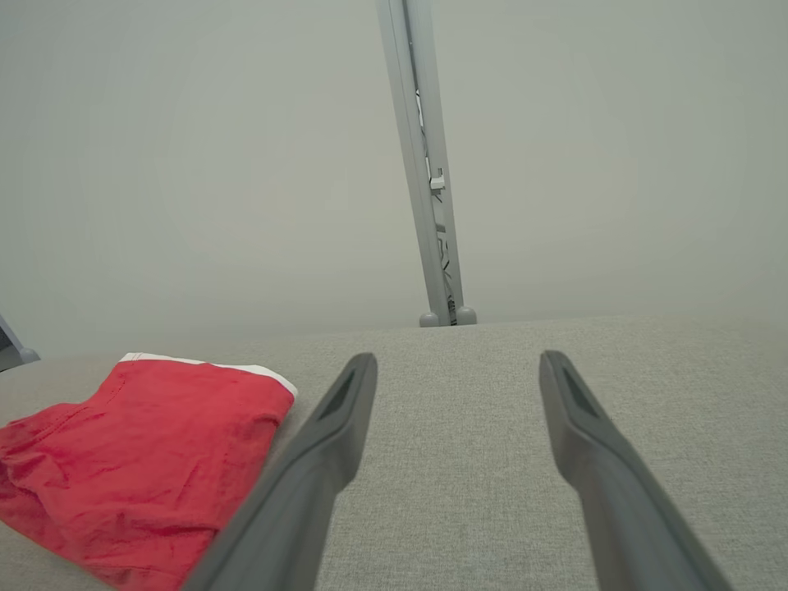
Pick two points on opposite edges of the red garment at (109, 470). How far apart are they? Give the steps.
True span ≈ 14.9 cm
Opposite edges: (56, 553), (181, 360)
Span in the image = √((181 - 56)² + (553 - 360)²) = 230 px
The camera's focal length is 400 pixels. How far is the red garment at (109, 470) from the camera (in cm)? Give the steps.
Distance = focal length · true span / span in the image = 400 · 14.9 / 230 = 25.9 cm
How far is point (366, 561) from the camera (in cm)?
23.7
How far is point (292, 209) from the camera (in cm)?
71.4
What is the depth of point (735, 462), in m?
0.272
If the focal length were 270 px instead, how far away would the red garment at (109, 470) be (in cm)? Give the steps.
Distance = focal length · true span / span in the image = 270 · 14.9 / 230 = 17.5 cm
